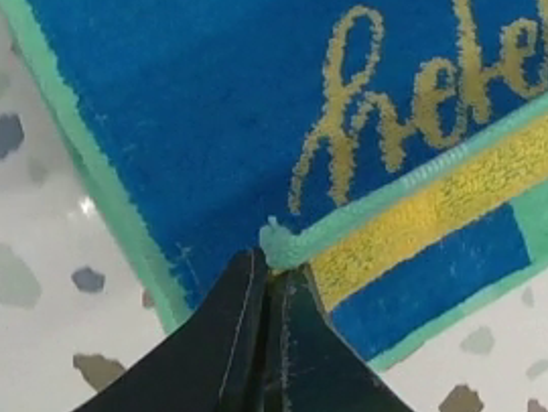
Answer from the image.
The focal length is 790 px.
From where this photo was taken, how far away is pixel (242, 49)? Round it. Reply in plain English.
Its depth is about 22 cm.
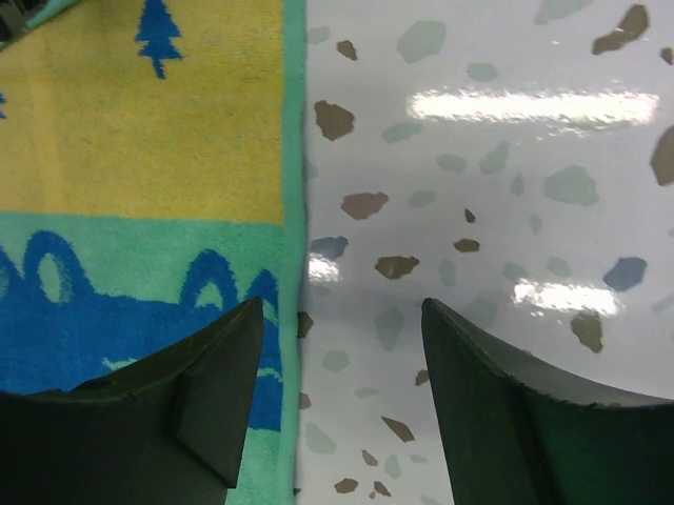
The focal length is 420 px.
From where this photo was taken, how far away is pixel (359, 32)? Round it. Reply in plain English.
Its depth is about 17 cm.
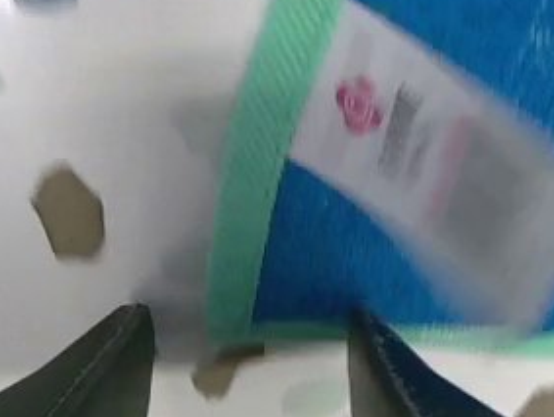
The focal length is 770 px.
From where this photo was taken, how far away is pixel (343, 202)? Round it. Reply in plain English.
Its depth is about 14 cm.
